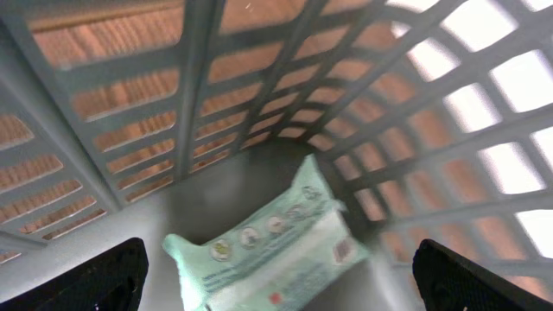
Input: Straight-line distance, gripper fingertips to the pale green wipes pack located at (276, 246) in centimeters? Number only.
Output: 7.7
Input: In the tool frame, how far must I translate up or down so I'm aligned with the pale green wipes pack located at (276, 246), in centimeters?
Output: down: 5.1
